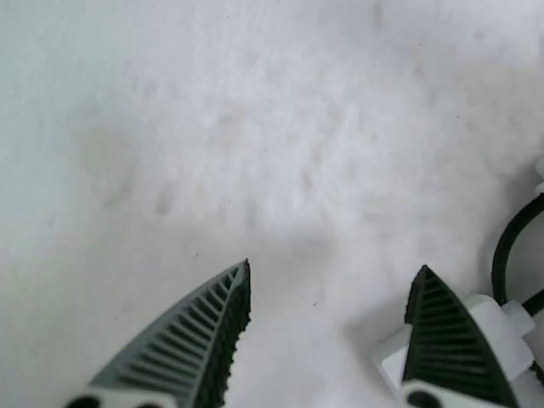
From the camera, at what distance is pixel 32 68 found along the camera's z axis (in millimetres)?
183

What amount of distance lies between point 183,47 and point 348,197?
0.10 m

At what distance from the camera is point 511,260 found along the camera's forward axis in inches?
5.61

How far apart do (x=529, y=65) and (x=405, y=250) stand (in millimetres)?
86

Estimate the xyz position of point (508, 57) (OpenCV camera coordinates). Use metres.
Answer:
(0.096, -0.055, 0.151)

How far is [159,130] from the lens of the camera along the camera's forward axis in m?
0.17

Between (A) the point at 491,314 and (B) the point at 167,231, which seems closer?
(A) the point at 491,314

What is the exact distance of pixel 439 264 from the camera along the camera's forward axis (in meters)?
0.15

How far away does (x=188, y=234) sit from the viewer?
0.16 m

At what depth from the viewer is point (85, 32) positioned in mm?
182

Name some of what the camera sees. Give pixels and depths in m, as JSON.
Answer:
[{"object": "white plug", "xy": [498, 327], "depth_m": 0.123}]

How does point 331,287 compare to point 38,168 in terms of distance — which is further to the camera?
point 38,168

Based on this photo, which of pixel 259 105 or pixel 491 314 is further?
pixel 259 105

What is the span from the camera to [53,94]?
0.18 meters

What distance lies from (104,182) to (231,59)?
0.253 feet

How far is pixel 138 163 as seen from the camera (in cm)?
16.8

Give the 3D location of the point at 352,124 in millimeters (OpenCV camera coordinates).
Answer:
(36, -30, 157)

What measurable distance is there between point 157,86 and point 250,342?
0.381 feet
